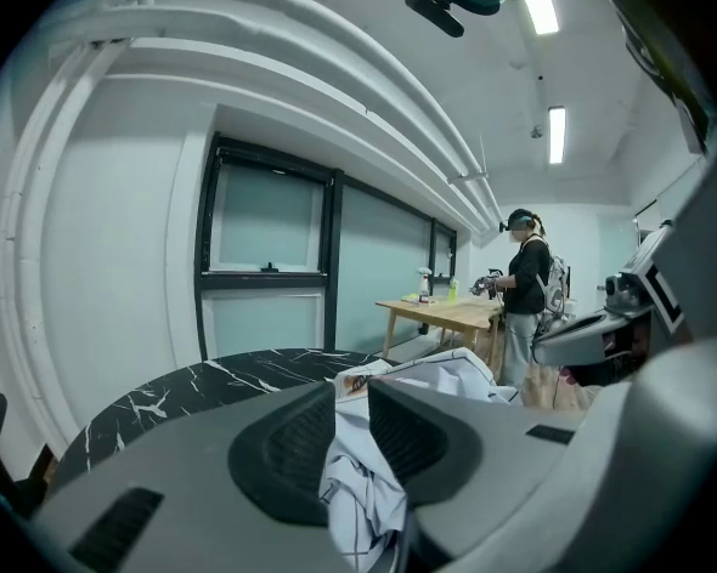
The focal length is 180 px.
(1) What's the depth to point 201,329, in meters? No need to be exact. Tell me briefly.
Solution: Depth: 0.8 metres.
(2) For this image, is the camera closer to point 337,340 or not, when compared with point 191,351?
Solution: nope
(3) What's the camera depth reading for point 411,268, in meters? No need to be exact. Tell me briefly.
Solution: About 2.2 metres.
(4) Estimate how far from the lens point 315,182 is. Report lengths in meters. No need to be exact. Tell me briefly.
Solution: It's about 1.2 metres away.
(5) ok so point 393,305 and point 257,264, which one is further away from the camera in this shot
Tell me briefly.
Solution: Point 393,305 lies farther out.
(6) How far off is point 191,351 from point 257,264, in meters? No need to be exact. Tell me briefly.
Solution: 0.6 metres
